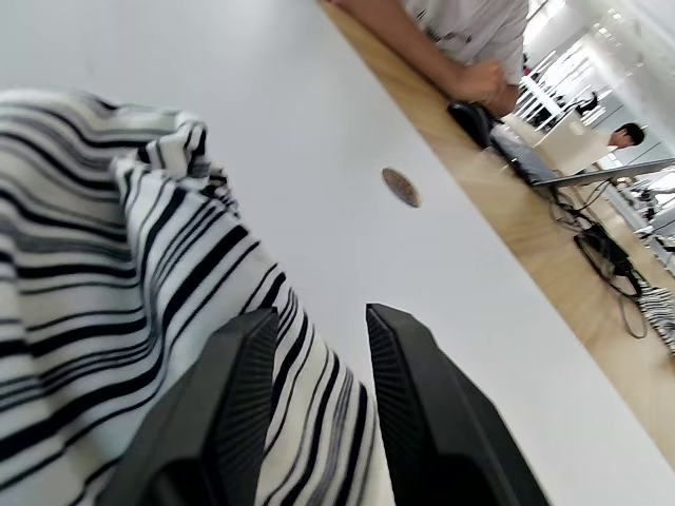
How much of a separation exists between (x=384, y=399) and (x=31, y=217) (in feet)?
0.386

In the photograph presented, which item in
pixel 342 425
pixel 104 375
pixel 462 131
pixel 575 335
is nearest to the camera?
pixel 104 375

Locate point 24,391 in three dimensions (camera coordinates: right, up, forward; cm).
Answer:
(-7.6, -2.8, 7.7)

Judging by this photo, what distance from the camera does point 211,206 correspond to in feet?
0.355

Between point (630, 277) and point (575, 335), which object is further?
point (630, 277)

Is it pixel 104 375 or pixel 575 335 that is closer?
pixel 104 375

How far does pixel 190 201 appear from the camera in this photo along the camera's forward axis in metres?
0.107

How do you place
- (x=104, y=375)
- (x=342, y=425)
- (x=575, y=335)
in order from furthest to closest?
(x=575, y=335), (x=342, y=425), (x=104, y=375)

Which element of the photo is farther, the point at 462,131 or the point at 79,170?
the point at 462,131

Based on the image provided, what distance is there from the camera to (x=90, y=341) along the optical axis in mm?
94

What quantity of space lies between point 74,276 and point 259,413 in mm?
76

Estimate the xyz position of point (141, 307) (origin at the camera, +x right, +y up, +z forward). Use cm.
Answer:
(-6.4, -1.0, 10.6)

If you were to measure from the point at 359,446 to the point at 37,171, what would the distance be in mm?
145

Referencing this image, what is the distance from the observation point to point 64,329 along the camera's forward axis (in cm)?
9.1

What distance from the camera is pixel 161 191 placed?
108 mm

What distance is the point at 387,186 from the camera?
0.270 m

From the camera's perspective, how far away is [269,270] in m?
0.114

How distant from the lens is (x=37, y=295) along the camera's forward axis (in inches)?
3.58

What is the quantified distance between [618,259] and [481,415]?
72.8 centimetres

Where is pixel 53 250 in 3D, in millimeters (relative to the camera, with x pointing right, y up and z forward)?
(-88, 8, 99)

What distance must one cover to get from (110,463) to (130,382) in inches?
0.83

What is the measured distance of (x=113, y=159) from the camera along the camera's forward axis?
0.120m
